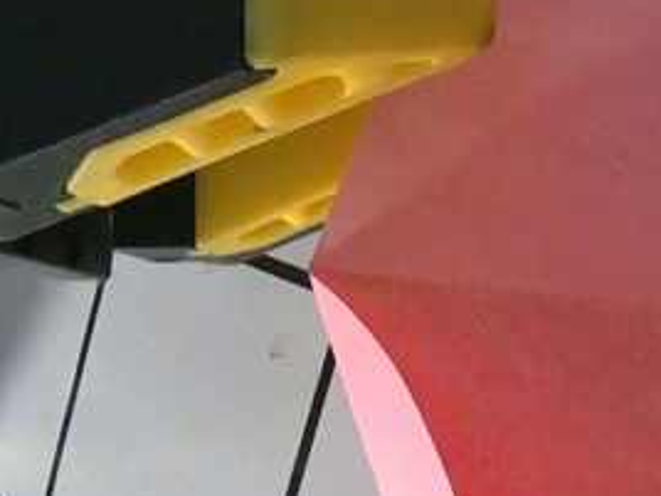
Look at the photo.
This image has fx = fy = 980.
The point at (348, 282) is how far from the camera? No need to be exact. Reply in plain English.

About 182 millimeters.

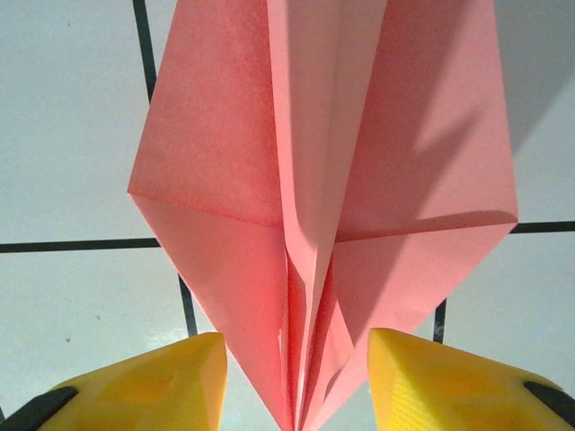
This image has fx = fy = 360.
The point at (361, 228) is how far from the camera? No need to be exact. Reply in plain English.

About 102 millimeters.

